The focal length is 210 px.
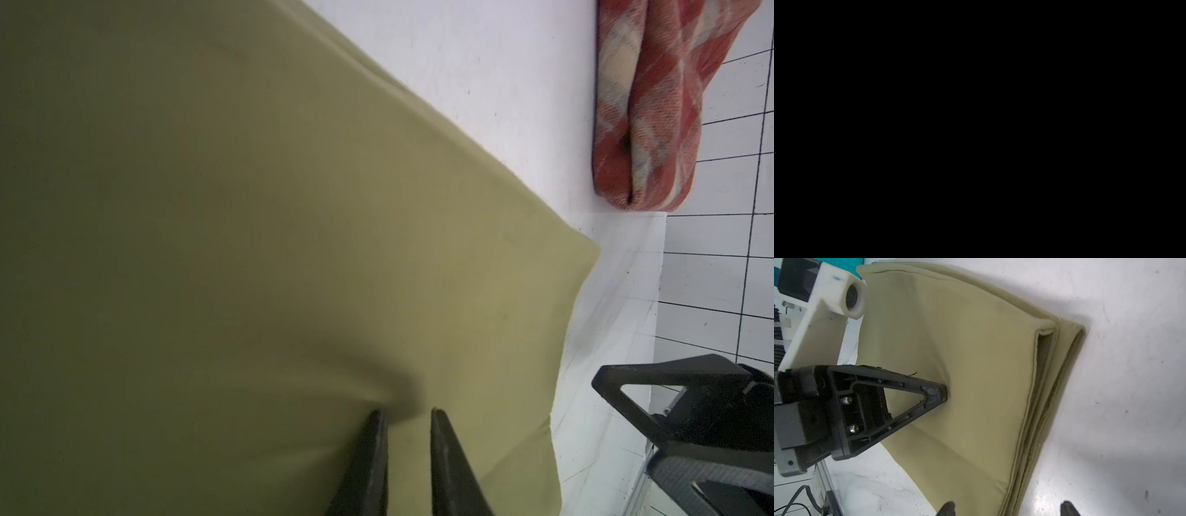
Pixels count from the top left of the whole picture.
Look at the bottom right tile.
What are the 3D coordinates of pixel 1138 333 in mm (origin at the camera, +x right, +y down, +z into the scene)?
(82, -26, 98)

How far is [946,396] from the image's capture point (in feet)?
0.62

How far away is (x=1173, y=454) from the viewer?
0.08 meters

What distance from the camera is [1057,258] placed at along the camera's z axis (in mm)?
137

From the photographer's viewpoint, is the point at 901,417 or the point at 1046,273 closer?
the point at 1046,273

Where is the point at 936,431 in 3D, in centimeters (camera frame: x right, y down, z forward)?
(-3.9, 3.9, 20.2)

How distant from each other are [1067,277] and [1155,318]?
0.06 meters

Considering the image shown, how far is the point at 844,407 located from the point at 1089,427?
0.17 metres

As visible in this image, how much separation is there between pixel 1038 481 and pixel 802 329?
7.80 inches

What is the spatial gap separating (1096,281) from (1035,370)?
61 millimetres

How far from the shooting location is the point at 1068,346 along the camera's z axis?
0.381 feet

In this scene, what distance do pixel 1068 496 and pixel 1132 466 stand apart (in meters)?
0.04

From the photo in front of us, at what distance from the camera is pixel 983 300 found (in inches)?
6.10

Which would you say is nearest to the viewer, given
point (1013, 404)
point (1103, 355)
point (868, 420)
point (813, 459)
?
point (1103, 355)

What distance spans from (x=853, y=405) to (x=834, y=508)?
1.319 ft

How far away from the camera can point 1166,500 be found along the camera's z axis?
8.4 centimetres

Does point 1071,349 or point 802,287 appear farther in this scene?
point 802,287

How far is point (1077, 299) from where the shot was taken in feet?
0.41

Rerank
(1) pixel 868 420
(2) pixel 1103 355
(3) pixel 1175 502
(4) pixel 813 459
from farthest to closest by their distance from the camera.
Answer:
(1) pixel 868 420, (4) pixel 813 459, (2) pixel 1103 355, (3) pixel 1175 502

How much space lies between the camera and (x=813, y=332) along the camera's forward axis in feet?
0.59

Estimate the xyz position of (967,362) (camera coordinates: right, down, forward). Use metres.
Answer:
(-0.009, -0.017, 0.170)

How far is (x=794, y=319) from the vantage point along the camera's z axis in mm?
189

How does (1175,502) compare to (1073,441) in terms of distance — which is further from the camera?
(1073,441)
